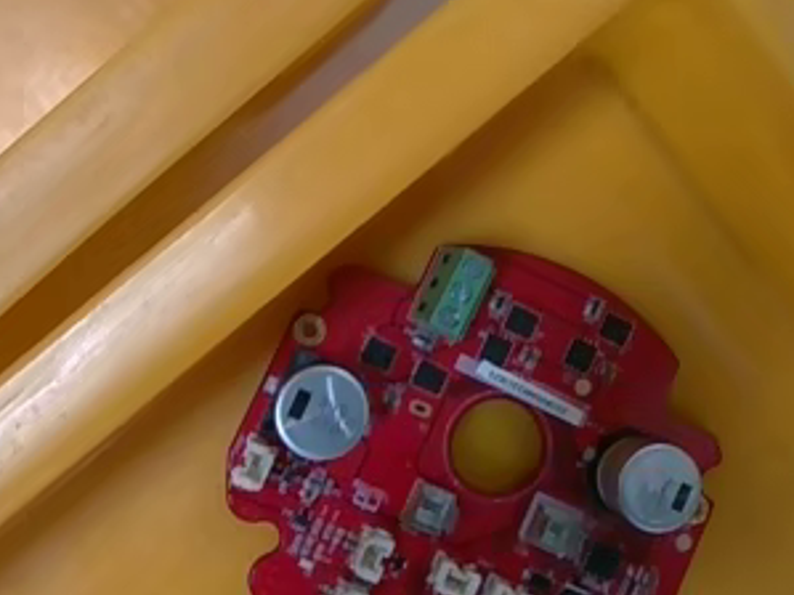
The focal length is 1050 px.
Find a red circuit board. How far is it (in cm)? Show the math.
Location: (582, 365)
Edges: (256, 395), (680, 580)
Size in the image = sqrt((680 - 256)^2 + (580 - 395)^2) = 463 px
Physical size: about 9.0 cm
Depth = focal length * physical size / size in the image = 1050 * 9.0 / 463 = 20.4 cm
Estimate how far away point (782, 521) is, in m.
0.218
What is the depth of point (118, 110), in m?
0.132
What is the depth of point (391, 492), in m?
0.197
